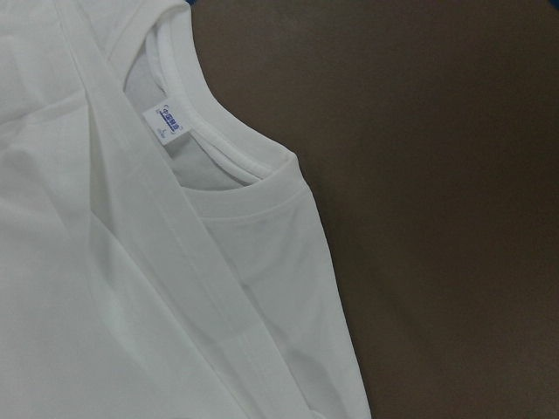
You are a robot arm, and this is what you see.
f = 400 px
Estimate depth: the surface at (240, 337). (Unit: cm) 28.1 centimetres
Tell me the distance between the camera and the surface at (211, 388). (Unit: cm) 28.2 centimetres
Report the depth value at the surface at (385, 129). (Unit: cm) 27.9 centimetres
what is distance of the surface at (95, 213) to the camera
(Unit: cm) 30.5 centimetres
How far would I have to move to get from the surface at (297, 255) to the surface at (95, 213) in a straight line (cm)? 15.6 centimetres
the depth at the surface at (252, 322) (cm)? 28.1 centimetres
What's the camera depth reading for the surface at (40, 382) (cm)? 30.3 centimetres
